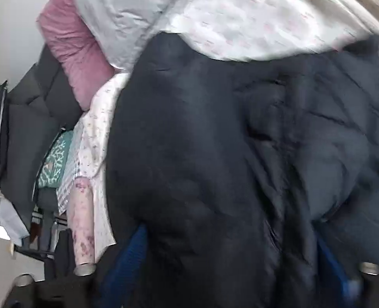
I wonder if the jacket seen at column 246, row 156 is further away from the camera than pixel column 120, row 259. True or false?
True.
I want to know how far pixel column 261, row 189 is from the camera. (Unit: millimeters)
Close to 103 millimeters.
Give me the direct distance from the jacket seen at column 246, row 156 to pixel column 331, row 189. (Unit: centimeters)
I'd say 4.4 centimeters.
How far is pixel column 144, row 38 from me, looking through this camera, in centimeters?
About 67.3 centimeters.
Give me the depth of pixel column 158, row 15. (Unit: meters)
Around 0.657 meters.
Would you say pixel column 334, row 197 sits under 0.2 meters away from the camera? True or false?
True.
